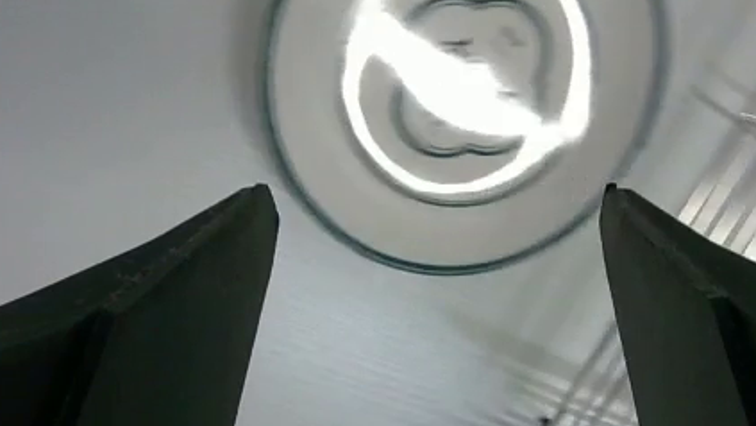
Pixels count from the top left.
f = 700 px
(1) What is the forward (approach-axis) distance from the jaw tips to the plate at [465, 67]?
A. 12.9 centimeters
B. 25.8 centimeters
Solution: A.
(2) How far across, left or right, is the plate at [465, 67] from the jaws?
Solution: Right 0.8 centimeters.
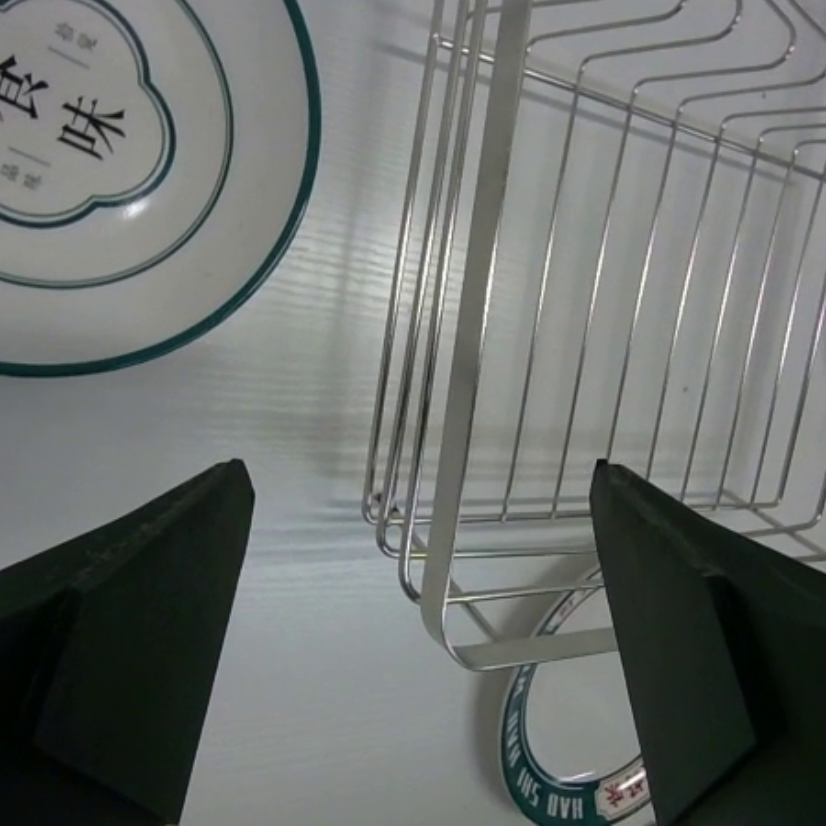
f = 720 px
(3) What is the forward (approach-axis) distance from the jaw tips to the rack at [669, 142]?
A. 53.9 centimeters
B. 25.1 centimeters
Solution: B.
(4) How far across, left or right, is the rack at [669, 142] from the jaws?
A. left 12.2 centimeters
B. right 12.2 centimeters
Solution: B.
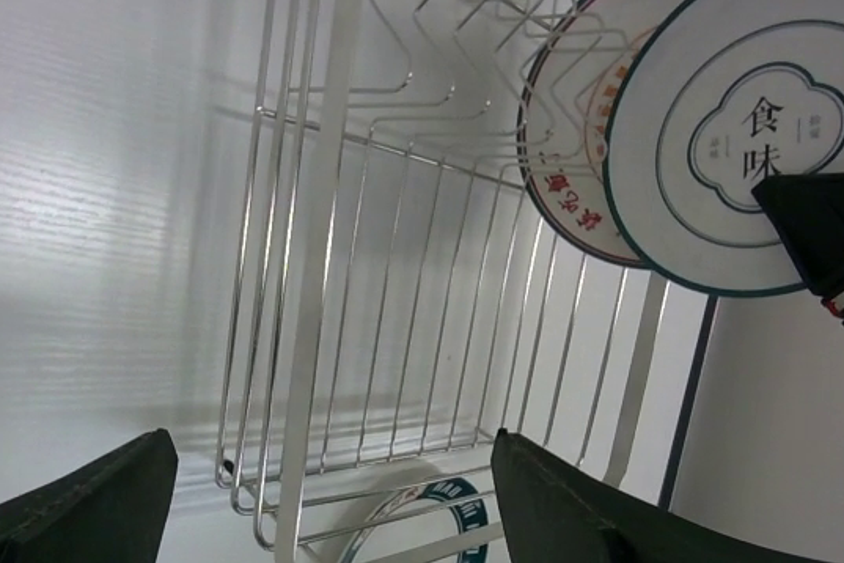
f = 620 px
(5) What is the forward (approach-axis) distance from the jaw tips to the plate at [741, 106]?
A. 7.6 centimeters
B. 13.6 centimeters
C. 24.2 centimeters
Solution: C.
(6) How far across, left or right, is the plate at [741, 106] from the jaws?
A. right 22.0 centimeters
B. left 22.0 centimeters
Solution: A.
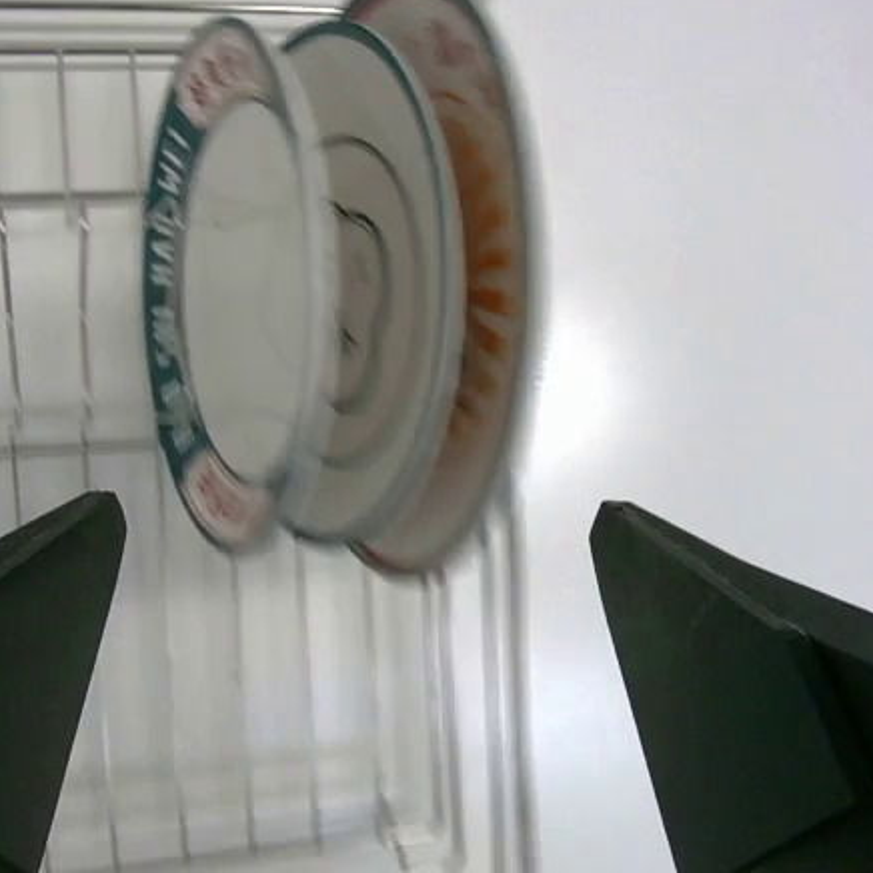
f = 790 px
(7) What is the forward (approach-axis) distance from the jaw tips to the plate at [393, 191]?
A. 2.2 centimeters
B. 4.8 centimeters
C. 10.5 centimeters
Solution: C.
(8) How far across, left or right, is the plate at [393, 191] from the jaws?
Solution: Right 1.2 centimeters.
